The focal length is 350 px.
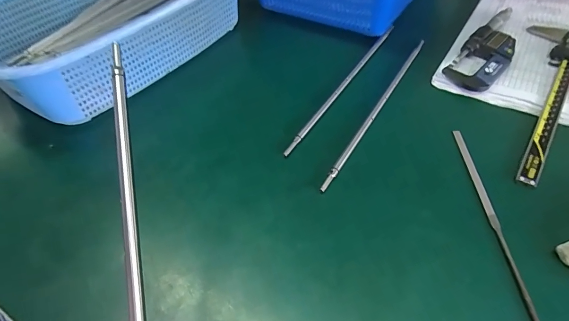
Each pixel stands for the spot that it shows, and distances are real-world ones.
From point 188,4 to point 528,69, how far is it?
1.297 ft

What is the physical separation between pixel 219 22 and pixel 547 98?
1.298ft

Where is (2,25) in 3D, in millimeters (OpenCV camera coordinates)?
(-344, -164, 423)

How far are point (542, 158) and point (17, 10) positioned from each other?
1.986ft

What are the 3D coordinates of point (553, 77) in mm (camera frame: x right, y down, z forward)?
(298, -92, 384)

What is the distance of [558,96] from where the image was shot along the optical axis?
1.194ft

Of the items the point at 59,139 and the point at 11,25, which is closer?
the point at 59,139

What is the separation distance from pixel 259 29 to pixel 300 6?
69 mm

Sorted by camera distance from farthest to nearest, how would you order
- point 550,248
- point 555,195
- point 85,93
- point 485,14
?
1. point 485,14
2. point 85,93
3. point 555,195
4. point 550,248

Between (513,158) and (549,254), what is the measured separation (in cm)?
9.4

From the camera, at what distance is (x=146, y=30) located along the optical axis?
0.365 meters

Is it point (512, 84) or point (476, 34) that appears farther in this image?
point (476, 34)

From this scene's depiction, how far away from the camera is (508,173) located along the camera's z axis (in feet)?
1.014

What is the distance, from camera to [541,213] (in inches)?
11.16

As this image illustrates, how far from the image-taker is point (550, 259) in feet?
0.851

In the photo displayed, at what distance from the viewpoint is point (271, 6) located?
521 millimetres

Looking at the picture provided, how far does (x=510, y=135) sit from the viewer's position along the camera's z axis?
1.122 ft

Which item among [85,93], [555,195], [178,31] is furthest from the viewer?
[178,31]

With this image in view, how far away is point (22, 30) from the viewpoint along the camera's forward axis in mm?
441

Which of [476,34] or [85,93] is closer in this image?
[85,93]

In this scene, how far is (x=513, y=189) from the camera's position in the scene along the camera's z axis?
29.8cm

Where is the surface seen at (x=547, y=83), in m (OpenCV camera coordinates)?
(0.289, -0.085, 0.379)

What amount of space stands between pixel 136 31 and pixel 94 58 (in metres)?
0.050
